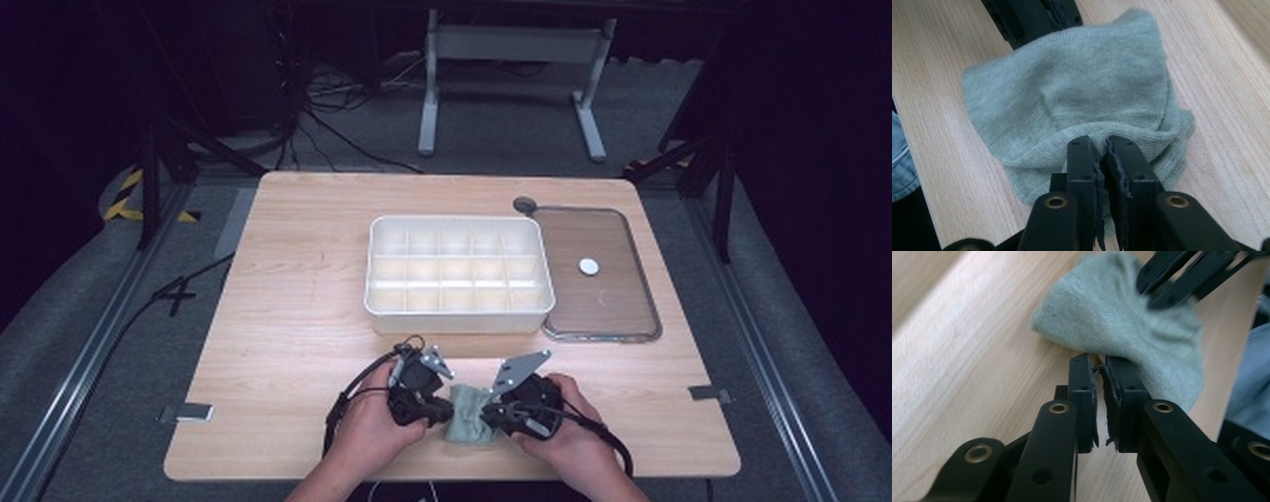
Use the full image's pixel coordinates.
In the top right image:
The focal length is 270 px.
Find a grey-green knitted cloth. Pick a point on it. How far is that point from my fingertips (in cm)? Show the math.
Where the fingertips would meet: at (1097, 155), depth ≈ 11.2 cm
Grey-green knitted cloth: at (1081, 89), depth ≈ 9.1 cm
Forward = object depth - fingertip depth = 9.1 - 11.2 = -2.1 cm
Right of the fingertips ≈ -0.7 cm
Down from the fingertips ≈ -2.3 cm
Total distance = √(forward² + right² + down²) = √((-2.1)² + (-0.7)² + (-2.3)²) = 3.2 cm
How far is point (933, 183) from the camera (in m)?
0.13
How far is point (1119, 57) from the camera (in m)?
0.09
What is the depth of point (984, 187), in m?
0.12
